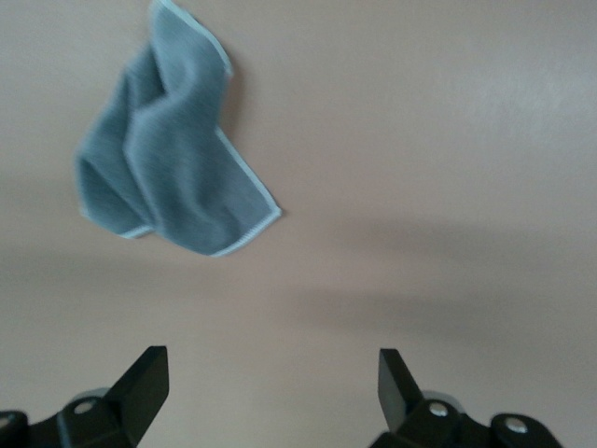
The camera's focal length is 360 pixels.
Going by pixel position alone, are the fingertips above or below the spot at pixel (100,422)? In the image, the fingertips are above the spot at pixel (100,422).
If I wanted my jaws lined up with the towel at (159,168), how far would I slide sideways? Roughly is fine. 11 cm to the left, roughly.
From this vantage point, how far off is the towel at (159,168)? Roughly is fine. The depth is 30 cm.
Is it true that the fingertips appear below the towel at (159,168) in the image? Yes.
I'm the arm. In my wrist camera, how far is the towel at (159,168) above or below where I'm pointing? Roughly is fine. It's 9 cm up.
